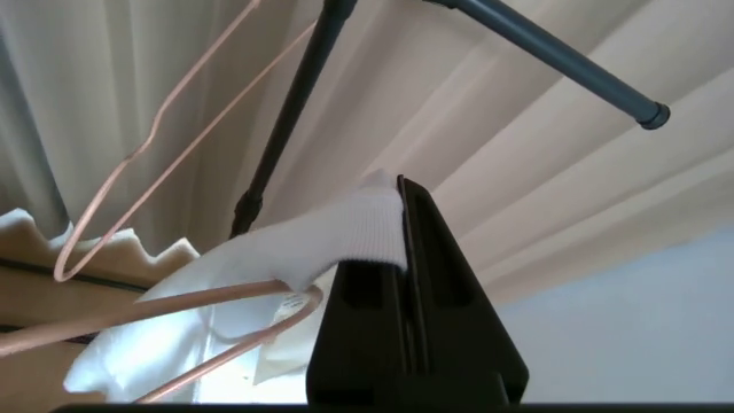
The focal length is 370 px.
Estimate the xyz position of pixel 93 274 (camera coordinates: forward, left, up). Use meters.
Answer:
(1.045, 0.779, -0.199)

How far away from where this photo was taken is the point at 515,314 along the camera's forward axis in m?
1.224

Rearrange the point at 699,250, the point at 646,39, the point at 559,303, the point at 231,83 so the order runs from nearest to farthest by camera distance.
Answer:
the point at 646,39
the point at 231,83
the point at 699,250
the point at 559,303

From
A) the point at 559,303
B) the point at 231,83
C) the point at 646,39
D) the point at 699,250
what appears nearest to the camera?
the point at 646,39

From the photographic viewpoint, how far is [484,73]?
56.1 cm

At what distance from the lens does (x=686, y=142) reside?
640mm

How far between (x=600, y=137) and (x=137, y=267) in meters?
1.237

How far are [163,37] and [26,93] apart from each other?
12.86 inches

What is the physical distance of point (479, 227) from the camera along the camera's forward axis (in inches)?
37.12

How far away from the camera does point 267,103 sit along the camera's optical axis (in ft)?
2.152

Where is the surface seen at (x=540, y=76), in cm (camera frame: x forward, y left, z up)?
(55.8, -26.6, 19.6)

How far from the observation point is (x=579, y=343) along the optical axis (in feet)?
3.327

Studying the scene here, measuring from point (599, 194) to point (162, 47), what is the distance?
2.855ft

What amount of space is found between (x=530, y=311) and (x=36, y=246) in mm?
1467

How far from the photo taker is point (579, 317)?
3.379 ft

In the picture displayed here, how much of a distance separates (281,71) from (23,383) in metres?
0.980

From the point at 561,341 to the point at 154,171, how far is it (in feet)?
3.861

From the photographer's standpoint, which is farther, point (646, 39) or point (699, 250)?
point (699, 250)

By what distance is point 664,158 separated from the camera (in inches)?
26.65

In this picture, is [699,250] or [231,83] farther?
[699,250]

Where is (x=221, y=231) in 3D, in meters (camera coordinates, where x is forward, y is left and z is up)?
(1.102, 0.429, -0.076)

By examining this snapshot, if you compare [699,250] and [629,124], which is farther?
[699,250]

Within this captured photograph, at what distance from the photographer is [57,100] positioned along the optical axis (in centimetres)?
66.4
